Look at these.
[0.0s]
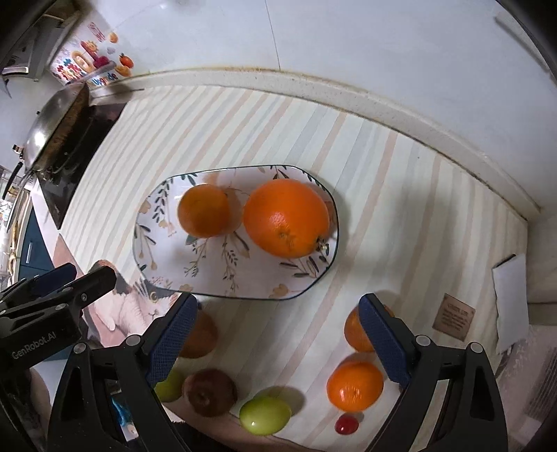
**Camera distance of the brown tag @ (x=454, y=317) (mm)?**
202 mm

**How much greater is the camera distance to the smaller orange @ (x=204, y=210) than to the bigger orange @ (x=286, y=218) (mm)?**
41 mm

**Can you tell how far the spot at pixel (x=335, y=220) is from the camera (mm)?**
226 mm

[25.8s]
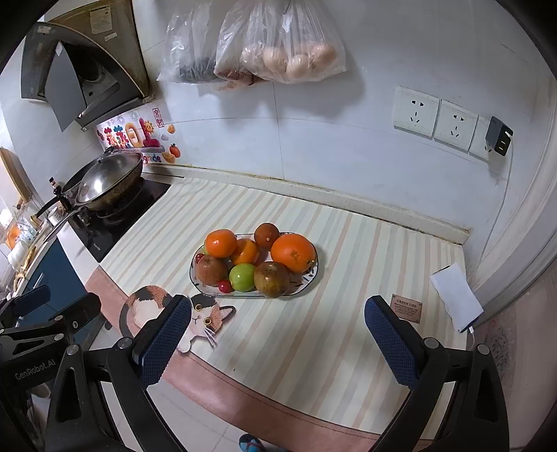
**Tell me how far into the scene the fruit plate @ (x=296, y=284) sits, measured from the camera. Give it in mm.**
420 mm

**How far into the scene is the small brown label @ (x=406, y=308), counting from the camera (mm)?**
363 mm

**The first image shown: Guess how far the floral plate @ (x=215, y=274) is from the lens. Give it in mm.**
253 mm

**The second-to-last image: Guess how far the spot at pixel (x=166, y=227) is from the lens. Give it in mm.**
283 mm

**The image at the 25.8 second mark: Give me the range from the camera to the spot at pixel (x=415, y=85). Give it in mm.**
265 mm

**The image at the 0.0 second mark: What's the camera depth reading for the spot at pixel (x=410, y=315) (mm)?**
216 mm

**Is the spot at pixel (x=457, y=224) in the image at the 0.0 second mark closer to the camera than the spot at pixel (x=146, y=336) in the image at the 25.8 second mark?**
no

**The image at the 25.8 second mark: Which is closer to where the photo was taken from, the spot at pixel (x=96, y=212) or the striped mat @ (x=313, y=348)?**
the striped mat @ (x=313, y=348)

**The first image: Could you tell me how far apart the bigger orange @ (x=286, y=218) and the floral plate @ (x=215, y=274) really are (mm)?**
125 mm

